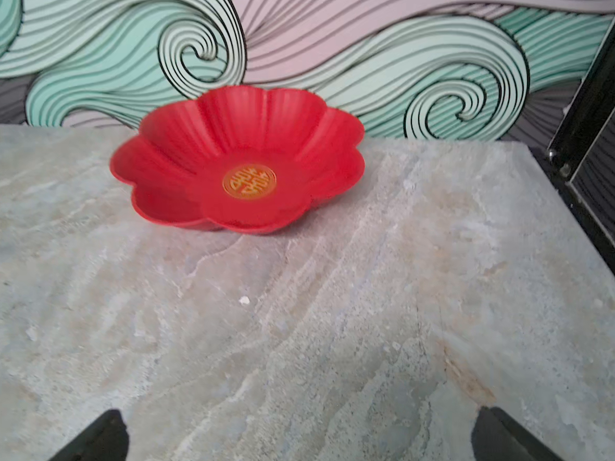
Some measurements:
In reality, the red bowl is 25.0 cm wide.
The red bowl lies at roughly 43.1 cm from the camera.
